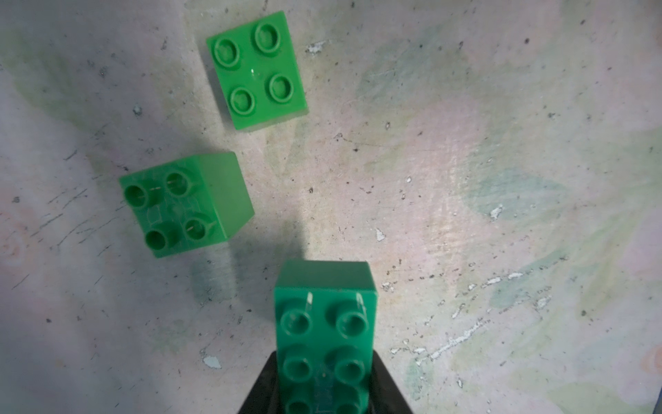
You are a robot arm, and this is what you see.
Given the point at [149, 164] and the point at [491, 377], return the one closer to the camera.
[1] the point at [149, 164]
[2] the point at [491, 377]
1
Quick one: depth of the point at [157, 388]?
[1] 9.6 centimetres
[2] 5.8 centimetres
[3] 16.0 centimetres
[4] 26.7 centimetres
3
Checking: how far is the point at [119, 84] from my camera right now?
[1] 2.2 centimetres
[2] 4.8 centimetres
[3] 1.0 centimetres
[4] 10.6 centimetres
4
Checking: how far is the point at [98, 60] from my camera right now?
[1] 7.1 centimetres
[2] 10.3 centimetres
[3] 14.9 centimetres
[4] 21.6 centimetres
2
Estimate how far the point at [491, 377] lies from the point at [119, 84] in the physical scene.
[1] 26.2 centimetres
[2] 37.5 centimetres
1
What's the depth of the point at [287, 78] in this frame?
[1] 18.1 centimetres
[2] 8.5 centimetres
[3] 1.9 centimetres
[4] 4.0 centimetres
2
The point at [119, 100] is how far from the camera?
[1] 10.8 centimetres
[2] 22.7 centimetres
1
